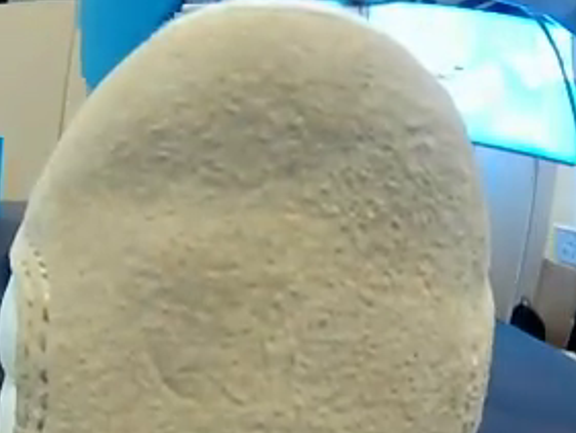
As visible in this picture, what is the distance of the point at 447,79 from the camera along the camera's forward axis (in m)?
1.833

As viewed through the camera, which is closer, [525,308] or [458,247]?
[458,247]

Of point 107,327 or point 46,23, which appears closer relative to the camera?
point 107,327

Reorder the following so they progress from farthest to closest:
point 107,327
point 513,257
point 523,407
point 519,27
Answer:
point 513,257, point 519,27, point 523,407, point 107,327

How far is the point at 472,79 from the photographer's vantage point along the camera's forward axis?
1781mm

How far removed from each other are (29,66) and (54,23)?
297mm

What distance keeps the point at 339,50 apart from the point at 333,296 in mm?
31

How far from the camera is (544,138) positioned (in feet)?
5.382

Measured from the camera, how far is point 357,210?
0.172ft

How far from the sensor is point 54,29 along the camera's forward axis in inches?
83.08

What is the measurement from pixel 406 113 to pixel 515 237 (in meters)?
2.748

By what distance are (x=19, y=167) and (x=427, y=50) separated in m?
2.283

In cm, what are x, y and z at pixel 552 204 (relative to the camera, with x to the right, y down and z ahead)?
(185.5, -14.0, 262.3)

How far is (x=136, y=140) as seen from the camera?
1.95 inches

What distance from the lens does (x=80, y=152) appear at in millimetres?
50

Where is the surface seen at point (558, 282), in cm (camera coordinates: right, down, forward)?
(177.6, 35.4, 239.8)

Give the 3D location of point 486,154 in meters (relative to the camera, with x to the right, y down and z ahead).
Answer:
(1.211, -0.393, 2.422)

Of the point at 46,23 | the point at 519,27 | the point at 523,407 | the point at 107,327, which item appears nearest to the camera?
the point at 107,327

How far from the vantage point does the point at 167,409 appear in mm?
44

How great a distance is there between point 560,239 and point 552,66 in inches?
55.05

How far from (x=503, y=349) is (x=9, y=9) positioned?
9.481 feet

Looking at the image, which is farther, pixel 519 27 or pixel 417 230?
pixel 519 27

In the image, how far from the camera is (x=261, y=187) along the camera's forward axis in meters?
0.051
